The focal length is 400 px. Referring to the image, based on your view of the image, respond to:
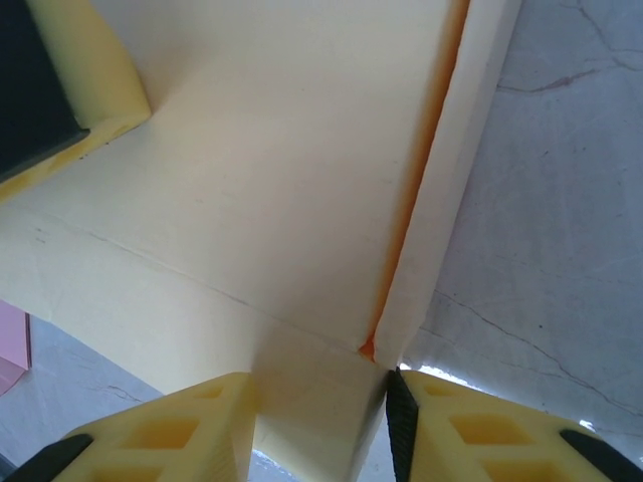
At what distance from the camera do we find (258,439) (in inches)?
4.49

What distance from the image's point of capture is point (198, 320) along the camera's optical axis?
122 mm

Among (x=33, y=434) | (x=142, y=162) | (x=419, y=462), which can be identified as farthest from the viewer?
(x=33, y=434)

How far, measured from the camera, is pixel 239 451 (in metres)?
0.077

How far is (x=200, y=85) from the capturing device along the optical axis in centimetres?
11.3

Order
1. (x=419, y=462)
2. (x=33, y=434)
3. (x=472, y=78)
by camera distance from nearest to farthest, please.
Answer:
(x=419, y=462) < (x=472, y=78) < (x=33, y=434)

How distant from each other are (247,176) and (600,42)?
8.8cm

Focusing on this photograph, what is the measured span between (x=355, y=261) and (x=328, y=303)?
13 mm

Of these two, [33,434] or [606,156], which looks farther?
[33,434]

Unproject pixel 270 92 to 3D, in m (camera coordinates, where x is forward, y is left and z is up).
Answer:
(0.104, 0.012, 0.040)

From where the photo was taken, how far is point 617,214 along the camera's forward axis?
0.087m

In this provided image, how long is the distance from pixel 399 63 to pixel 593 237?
0.060m

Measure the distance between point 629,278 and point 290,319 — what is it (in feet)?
0.264

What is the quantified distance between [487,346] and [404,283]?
0.032m

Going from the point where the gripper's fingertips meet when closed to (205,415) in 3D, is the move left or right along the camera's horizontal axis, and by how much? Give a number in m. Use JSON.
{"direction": "left", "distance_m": 0.021}

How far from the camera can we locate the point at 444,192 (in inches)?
3.58

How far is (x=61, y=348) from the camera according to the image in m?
0.202

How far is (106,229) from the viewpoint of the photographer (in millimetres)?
136

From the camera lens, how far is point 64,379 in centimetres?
20.4

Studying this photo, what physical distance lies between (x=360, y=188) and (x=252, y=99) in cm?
3.9

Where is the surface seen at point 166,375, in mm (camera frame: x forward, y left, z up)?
(132, 51, -45)

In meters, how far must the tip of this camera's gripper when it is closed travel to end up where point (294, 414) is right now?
0.020

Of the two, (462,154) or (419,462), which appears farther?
(462,154)

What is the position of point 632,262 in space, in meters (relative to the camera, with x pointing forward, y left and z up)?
(0.087, -0.071, -0.005)

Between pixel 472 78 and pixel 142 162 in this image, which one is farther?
pixel 142 162

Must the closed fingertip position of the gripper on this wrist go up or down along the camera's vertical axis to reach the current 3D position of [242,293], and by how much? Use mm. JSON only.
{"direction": "up", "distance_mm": 20}

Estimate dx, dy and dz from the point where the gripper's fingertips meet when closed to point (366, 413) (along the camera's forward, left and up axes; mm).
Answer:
(7, -11, -8)
